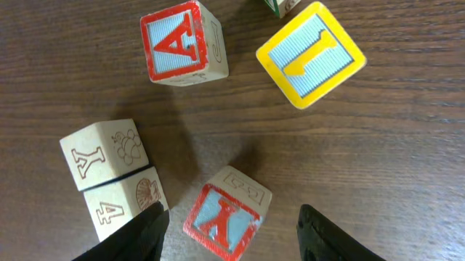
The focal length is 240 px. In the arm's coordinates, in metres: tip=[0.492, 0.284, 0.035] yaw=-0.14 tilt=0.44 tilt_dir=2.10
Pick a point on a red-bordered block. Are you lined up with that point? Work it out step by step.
Red-bordered block: at (221, 224)
Where the gripper would land: (235, 207)
Offset right in the picture ≈ -0.007 m
Offset up in the picture ≈ -0.009 m
Picture right, in the arm's axes = (cos(yaw), sin(yaw)) = (cos(-0.14), sin(-0.14)) = (0.990, -0.140)
Picture up, in the arm's axes = (-sin(yaw), cos(yaw)) = (0.140, 0.990)
Move = offset right × picture right + offset up × picture up = -0.007 × (0.990, -0.140) + (-0.009) × (0.140, 0.990) = (-0.008, -0.008) m
Goal = tip + move = (0.492, 0.284) + (-0.008, -0.008) = (0.484, 0.276) m
Length of the move = √((-0.008)² + (-0.008)²) = 0.011 m
Lined up (within 0.02 m)? 0.011 < 0.02, so yes
